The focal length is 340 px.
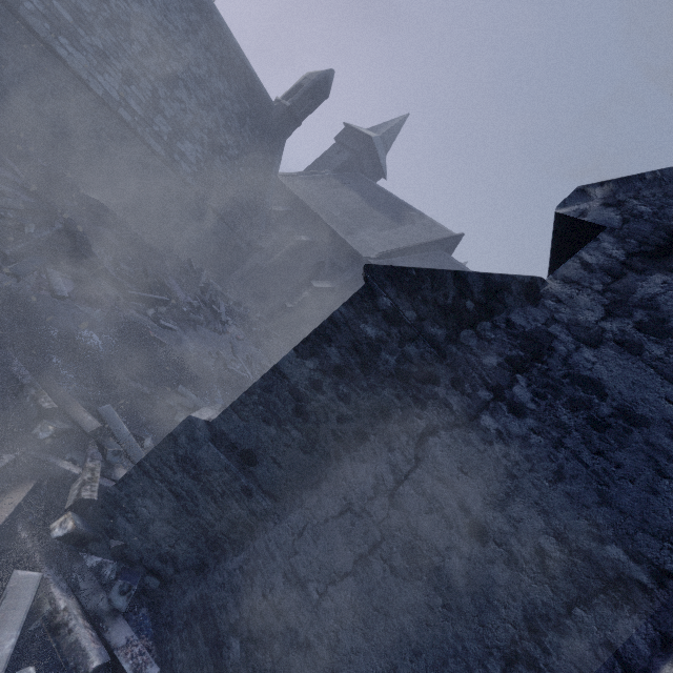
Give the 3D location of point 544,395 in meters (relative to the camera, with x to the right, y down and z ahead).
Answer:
(1.89, 0.54, 3.06)

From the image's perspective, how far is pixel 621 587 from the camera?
7.76 feet

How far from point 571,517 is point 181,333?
10263 millimetres

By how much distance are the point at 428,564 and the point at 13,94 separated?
16.1 m

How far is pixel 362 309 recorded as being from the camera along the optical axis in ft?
11.8

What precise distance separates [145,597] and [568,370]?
16.9ft

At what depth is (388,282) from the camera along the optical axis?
11.6ft

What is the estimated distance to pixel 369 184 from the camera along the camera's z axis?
28.0 meters

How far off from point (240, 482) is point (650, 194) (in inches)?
205

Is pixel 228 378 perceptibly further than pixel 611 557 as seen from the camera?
Yes

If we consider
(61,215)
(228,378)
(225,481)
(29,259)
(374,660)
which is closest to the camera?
(374,660)

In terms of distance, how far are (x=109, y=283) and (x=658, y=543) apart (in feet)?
34.8

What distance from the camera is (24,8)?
946 centimetres

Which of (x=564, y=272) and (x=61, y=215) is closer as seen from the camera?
(x=564, y=272)

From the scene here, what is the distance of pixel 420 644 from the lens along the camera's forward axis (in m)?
2.71

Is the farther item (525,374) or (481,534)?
(525,374)

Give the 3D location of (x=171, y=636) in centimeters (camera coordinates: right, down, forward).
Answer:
(-177, 323, 362)

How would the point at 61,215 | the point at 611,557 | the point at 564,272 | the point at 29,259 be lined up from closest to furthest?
1. the point at 611,557
2. the point at 564,272
3. the point at 29,259
4. the point at 61,215

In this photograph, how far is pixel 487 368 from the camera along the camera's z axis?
3371mm

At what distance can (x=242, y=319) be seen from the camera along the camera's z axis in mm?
16172

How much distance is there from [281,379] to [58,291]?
6.15 m

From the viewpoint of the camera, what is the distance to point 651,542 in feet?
7.87

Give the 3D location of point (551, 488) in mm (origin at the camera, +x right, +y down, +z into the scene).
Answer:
(1770, 1251, 2770)
